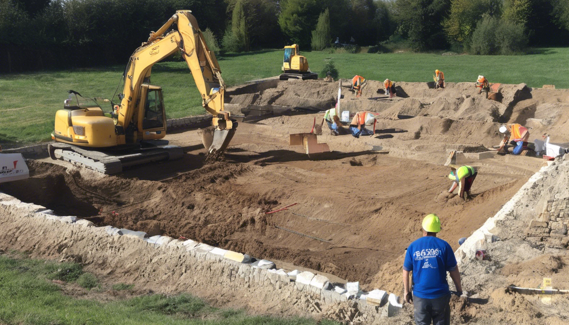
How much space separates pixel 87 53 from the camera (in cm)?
3735

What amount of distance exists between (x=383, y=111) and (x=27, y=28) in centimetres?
2722

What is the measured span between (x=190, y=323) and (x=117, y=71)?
3205cm

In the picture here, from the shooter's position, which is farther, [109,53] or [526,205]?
[109,53]

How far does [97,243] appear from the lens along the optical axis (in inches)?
315

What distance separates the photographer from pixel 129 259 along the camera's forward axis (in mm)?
7585

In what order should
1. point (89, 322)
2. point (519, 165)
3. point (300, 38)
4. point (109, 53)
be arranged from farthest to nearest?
point (300, 38) → point (109, 53) → point (519, 165) → point (89, 322)

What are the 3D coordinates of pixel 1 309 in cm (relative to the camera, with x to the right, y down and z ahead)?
(-323, 168, 551)

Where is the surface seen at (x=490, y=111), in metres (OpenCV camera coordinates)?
(8.24, -2.02, 18.79)

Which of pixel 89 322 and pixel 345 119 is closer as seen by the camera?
pixel 89 322

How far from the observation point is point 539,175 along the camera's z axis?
9615 millimetres

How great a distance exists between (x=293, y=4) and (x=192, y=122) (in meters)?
37.2

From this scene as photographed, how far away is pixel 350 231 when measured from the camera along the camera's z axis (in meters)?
9.22

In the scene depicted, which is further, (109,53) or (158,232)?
(109,53)

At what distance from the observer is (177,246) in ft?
24.2

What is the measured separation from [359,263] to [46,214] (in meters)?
5.78

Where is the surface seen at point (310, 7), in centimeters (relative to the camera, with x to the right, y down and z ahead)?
(289, -1748, 5346)

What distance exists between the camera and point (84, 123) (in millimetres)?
12765

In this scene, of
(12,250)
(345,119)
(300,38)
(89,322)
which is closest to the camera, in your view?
(89,322)

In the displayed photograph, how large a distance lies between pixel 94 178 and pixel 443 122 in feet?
38.9

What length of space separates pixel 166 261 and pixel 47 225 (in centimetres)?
283

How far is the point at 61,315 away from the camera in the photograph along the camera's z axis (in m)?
5.40

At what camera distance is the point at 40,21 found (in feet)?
115
